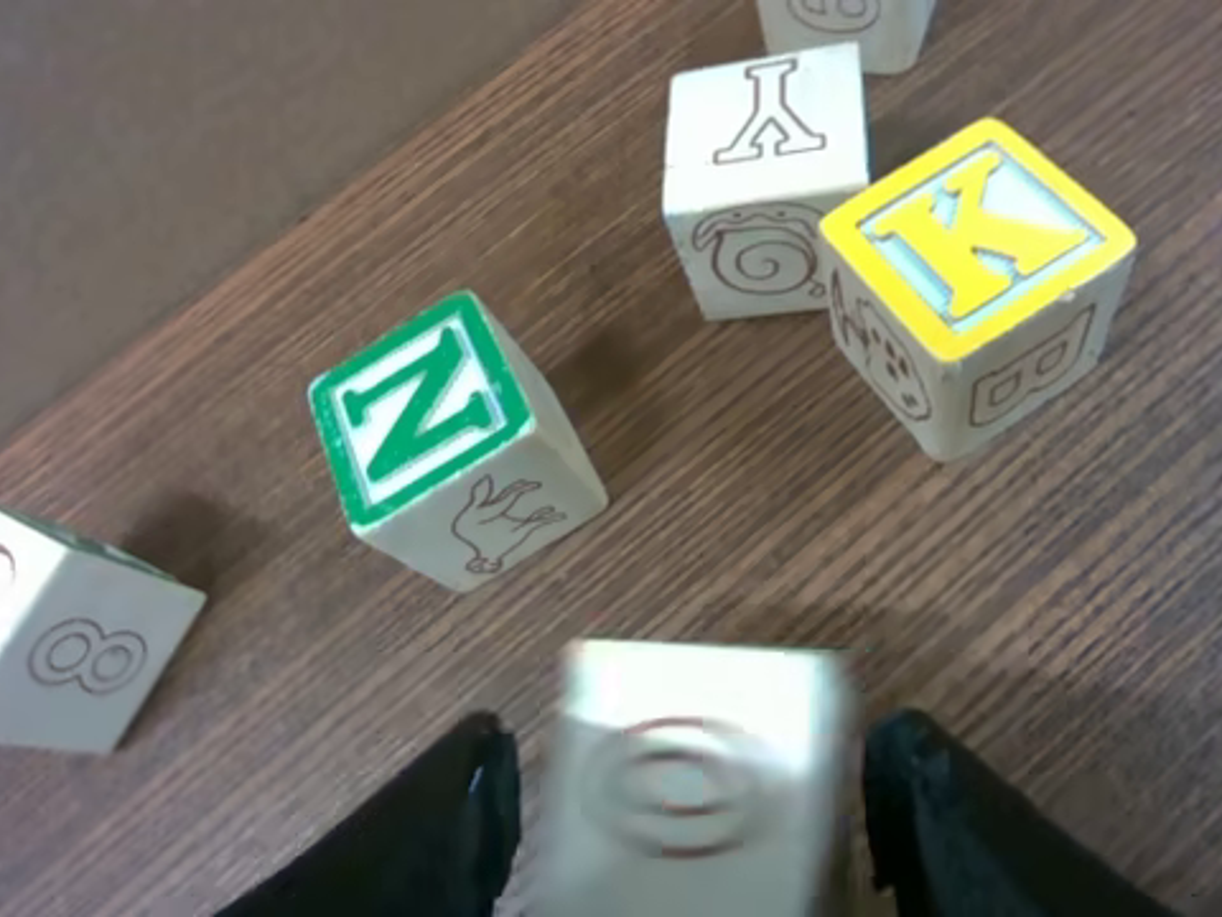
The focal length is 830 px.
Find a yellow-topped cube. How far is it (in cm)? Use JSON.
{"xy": [983, 250], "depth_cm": 10.7}
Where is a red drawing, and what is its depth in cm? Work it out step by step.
Location: (869, 342)
Opposite edges: (832, 293), (928, 415)
Apparent size = √((928 − 832)² + (415 − 293)²) = 155 px
Physical size ≈ 2.4 cm
Distance from the camera = focal length × physical size / apparent size = 830 × 2.4 / 155 = 12.9 cm
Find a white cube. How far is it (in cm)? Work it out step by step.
Location: (767, 115)
Opposite edges: (753, 62), (781, 312)
Apparent size = √((781 − 753)² + (312 − 62)²) = 252 px
Physical size ≈ 4.0 cm
Distance from the camera = focal length × physical size / apparent size = 830 × 4.0 / 252 = 13.2 cm
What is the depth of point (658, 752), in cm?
9.2
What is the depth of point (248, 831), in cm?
13.4
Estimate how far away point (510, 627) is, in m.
0.137
